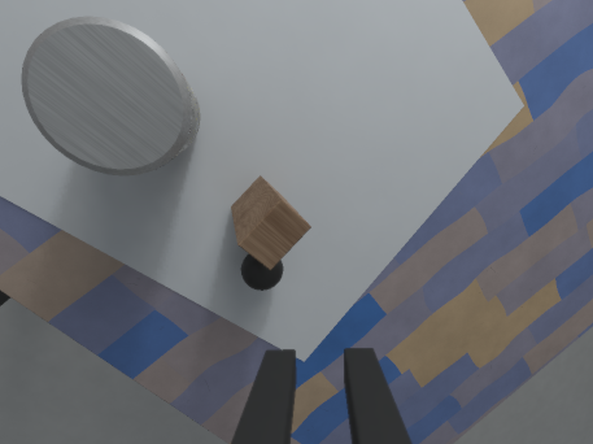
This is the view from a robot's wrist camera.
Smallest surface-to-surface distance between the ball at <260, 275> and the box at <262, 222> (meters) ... 0.02m
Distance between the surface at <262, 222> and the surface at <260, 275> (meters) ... 0.10m
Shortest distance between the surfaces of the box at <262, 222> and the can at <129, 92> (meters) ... 0.06m
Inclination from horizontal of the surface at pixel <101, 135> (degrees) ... 0 deg
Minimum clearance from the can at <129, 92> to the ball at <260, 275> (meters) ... 0.10m
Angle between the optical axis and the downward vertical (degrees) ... 20 deg
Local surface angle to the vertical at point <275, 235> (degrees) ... 90 deg
